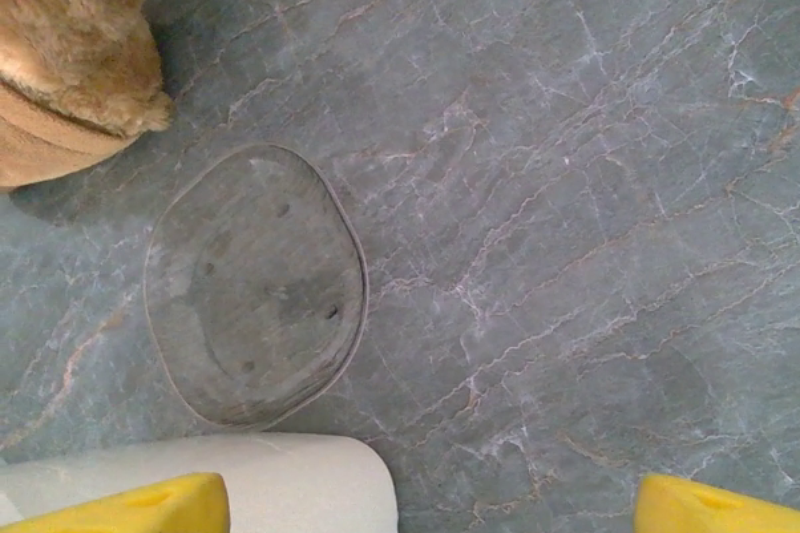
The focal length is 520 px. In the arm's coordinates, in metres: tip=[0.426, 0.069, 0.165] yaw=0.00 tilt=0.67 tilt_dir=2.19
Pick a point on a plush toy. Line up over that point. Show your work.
Plush toy: pixel (67, 69)
Where the gripper would land: (572, 408)
Error right in the picture ≈ -0.234 m
Error up in the picture ≈ 0.167 m
Picture right, in the arm's axes = (cos(yaw), sin(yaw)) = (cos(0.00), sin(0.00)) = (1.000, 0.000)
Picture up, in the arm's axes = (-sin(yaw), cos(yaw)) = (0.000, 1.000)
Move = error right × picture right + error up × picture up = -0.234 × (1.000, 0.000) + 0.167 × (0.000, 1.000) = (-0.234, 0.167) m
New position = tip + move = (0.426, 0.069) + (-0.234, 0.167) = (0.192, 0.236) m
Distance to move = √((-0.234)² + 0.167²) = 0.287 m
Lined up to begin with (within 0.02 m)? 0.287 ≥ 0.02, so no
